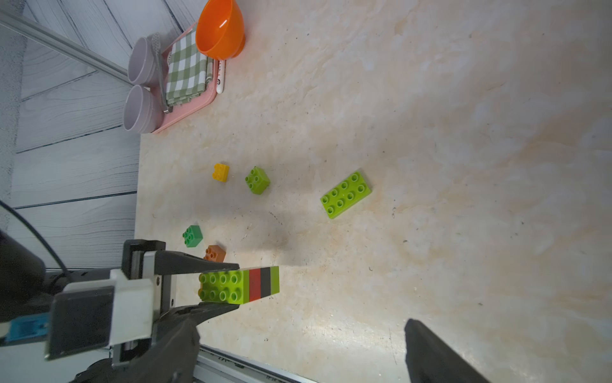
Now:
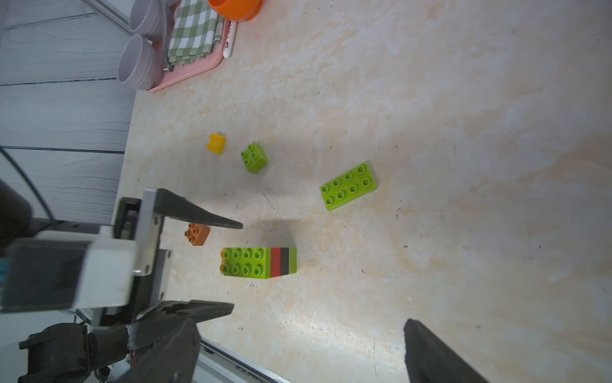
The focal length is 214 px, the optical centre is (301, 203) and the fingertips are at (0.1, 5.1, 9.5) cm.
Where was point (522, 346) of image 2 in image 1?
[521, 315]
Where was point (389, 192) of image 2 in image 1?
[383, 194]
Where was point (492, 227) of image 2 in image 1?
[478, 212]
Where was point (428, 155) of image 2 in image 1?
[413, 156]
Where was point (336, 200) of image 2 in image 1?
[336, 208]
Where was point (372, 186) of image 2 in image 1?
[367, 191]
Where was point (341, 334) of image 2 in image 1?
[359, 330]
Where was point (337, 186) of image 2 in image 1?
[335, 195]
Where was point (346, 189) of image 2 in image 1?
[344, 197]
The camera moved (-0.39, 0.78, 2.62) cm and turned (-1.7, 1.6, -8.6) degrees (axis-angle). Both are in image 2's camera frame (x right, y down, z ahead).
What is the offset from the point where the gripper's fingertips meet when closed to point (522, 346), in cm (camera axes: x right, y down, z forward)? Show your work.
In image 1: (521, 315)
Lens distortion: small
Corrected for the turn = (521, 315) rotated by (1.7, -1.6, 8.6) degrees = (488, 334)
Shift in x = 488 − 522 = -34 px
Pixels from centre = 488 − 301 = 187 px
Depth = (focal length × move right − pixels from centre × move ahead) / shift = (214 × (-0.39) − 187 × 2.62) / (-34) = (-83.46 − 489.94) / (-34) = -573.4 / (-34) = 16.9 cm
Right of the camera ≈ 17.5 cm
Down from the camera ≈ 10.5 cm
Offset = (right, down, depth) − fingertips = (17.5, 10.5, 16.9) − (0.1, 5.1, 9.5) = (17.4, 5.4, 7.4) cm
Would closing now pinch that exact spot? no
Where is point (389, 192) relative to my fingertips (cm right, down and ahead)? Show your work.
In image 1: (383, 194)
Lens distortion: small
Corrected for the turn = (383, 194) rotated by (1.7, -1.6, 8.6) degrees = (377, 200)
Shift in x = 377 − 389 = -12 px
Pixels from centre = 377 − 301 = 76 px
Depth = (focal length × move right − pixels from centre × move ahead) / shift = (214 × (-0.39) − 76 × 2.62) / (-12) = (-83.46 − 199.12) / (-12) = -282.58 / (-12) = 23.5 cm
Right of the camera = (x − centre x) × depth / focal length = (389 − 301) × 23.5 / 214 = 9.7 cm
Down from the camera = (y − centre y) × depth / focal length = (192 − 203) × 23.5 / 214 = -1.2 cm
Offset = (right, down, depth) − fingertips = (9.7, -1.2, 23.5) − (0.1, 5.1, 9.5) = (9.6, -6.3, 14.0) cm
Would closing now pinch that exact spot? no
